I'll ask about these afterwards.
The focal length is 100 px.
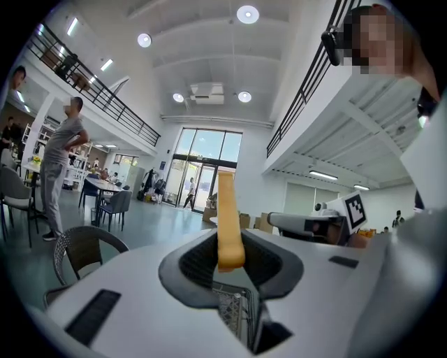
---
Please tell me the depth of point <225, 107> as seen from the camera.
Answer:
I'd say 4.89 meters.
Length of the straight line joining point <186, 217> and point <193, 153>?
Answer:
It comes to 3.14 meters.
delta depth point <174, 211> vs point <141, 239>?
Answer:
By about 2.43 meters.
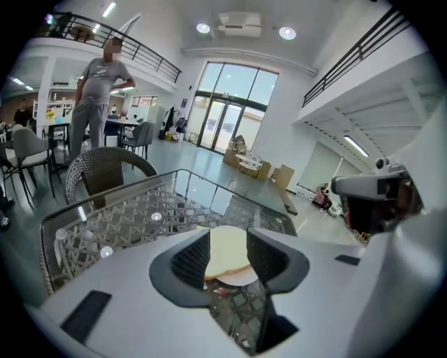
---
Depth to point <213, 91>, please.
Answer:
I'd estimate 3.96 meters.
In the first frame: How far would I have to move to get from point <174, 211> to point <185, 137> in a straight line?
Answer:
Estimated: 3.92 meters.
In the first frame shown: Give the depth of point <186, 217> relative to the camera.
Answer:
Estimated at 3.64 meters.
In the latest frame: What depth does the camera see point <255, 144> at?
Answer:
Somewhere near 4.06 meters.
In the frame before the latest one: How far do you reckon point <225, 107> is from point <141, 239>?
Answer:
It comes to 6.12 meters.
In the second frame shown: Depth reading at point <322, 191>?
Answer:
Estimated at 3.40 meters.
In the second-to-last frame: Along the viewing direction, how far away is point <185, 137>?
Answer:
I'd say 5.44 meters.
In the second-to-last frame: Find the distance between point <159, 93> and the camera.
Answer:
Looks like 4.09 meters.
